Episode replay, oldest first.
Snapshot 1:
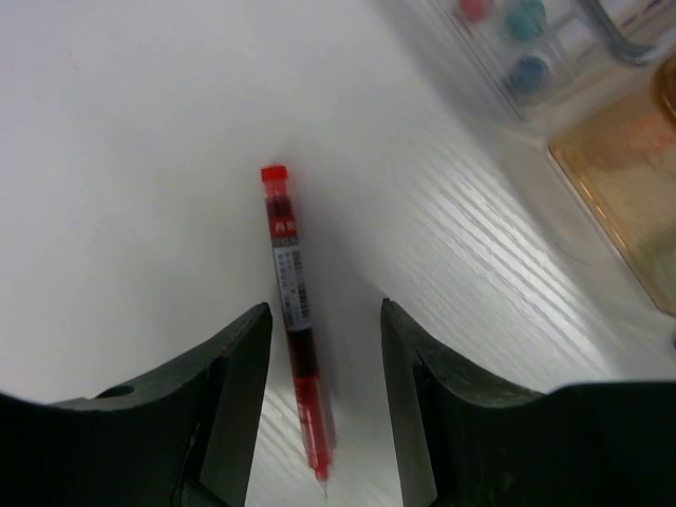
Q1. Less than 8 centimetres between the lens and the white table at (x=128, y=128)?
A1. No.

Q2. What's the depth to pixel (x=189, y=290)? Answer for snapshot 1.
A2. 16.0 centimetres.

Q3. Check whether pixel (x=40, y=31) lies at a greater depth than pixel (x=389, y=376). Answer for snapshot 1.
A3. Yes.

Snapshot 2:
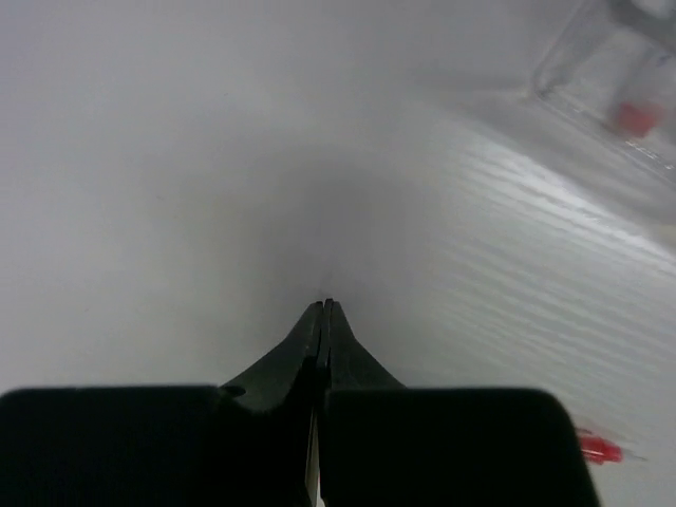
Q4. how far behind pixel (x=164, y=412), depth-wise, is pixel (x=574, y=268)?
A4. 10.5 centimetres.

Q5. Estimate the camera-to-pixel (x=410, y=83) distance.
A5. 13.8 centimetres.

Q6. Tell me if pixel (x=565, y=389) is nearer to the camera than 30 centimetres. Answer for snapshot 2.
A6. Yes.

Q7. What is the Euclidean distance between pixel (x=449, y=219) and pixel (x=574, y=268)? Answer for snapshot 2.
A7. 4.4 centimetres.

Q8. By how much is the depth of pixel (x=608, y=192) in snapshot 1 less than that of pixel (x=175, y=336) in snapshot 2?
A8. 3.6 centimetres.

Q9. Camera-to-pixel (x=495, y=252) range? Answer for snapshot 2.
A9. 14.1 centimetres.

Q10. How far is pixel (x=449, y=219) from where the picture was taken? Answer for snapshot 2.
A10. 14.2 centimetres.

